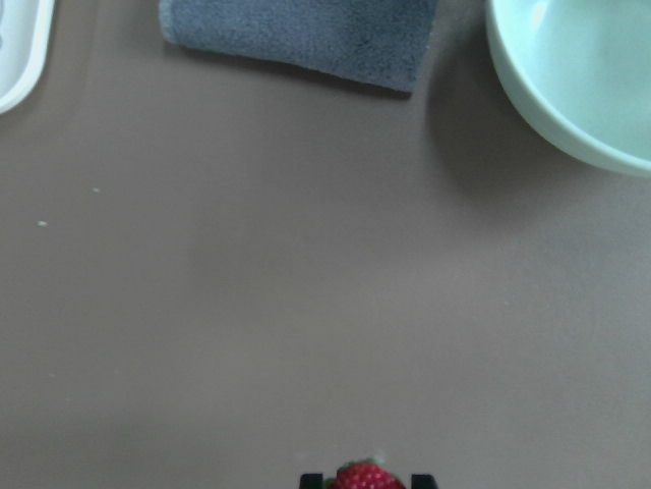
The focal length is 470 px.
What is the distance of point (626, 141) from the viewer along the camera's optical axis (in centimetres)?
19.8

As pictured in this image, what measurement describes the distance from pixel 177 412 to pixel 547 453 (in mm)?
167

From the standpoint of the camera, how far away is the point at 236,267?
22.1 cm

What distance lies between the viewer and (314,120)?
222 mm

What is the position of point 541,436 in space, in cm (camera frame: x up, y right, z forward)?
(-8.5, 9.5, 20.7)

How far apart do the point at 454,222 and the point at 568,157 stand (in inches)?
2.32

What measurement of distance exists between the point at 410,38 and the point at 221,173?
10.5cm

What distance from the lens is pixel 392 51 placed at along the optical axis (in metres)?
0.207

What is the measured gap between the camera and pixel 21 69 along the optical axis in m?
0.231

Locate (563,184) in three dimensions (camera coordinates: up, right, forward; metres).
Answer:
(0.026, 0.107, 0.212)

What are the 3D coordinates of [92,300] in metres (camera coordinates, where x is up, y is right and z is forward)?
(-0.027, -0.112, 0.225)

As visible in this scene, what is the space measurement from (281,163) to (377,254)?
0.204 ft

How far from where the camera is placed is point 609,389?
206mm

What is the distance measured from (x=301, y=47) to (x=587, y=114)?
12.9cm

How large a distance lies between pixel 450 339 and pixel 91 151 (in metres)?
0.192

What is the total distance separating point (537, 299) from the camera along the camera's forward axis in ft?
0.690

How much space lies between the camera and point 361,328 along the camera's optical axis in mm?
215

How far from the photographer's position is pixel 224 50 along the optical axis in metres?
0.218
